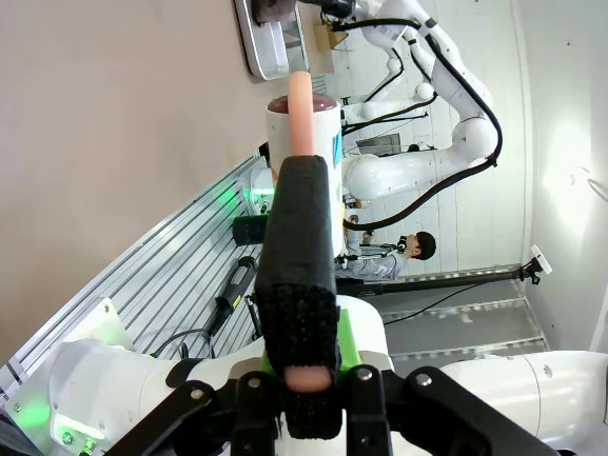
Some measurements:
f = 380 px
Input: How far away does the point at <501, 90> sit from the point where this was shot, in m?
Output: 3.486
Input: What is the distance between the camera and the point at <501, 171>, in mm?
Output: 3804
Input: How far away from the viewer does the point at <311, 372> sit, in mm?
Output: 103
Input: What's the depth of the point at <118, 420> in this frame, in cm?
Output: 33.1
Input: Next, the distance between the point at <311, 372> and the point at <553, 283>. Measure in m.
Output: 3.951
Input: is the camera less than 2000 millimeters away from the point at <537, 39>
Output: no
